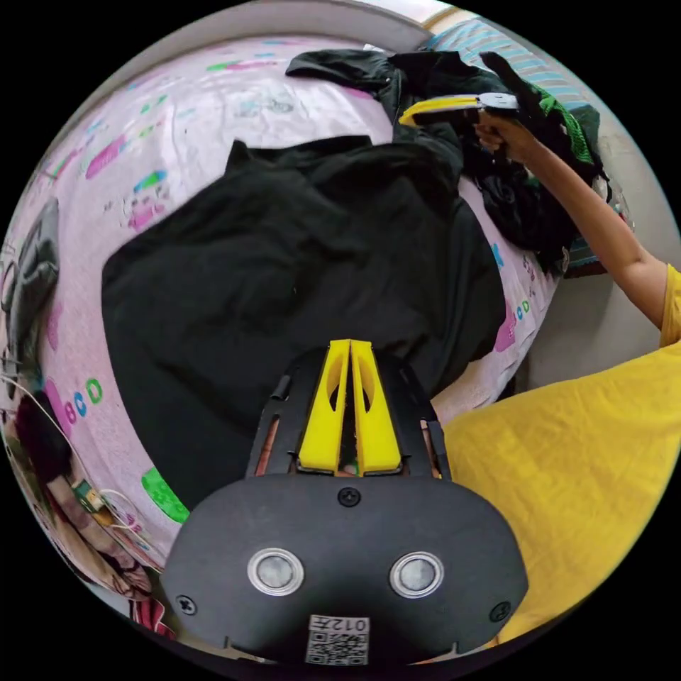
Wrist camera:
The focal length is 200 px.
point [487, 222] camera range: 41 centimetres.
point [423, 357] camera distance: 25 centimetres.
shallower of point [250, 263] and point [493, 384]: Point [250, 263].
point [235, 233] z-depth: 17 centimetres.
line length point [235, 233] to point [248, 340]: 12 centimetres.
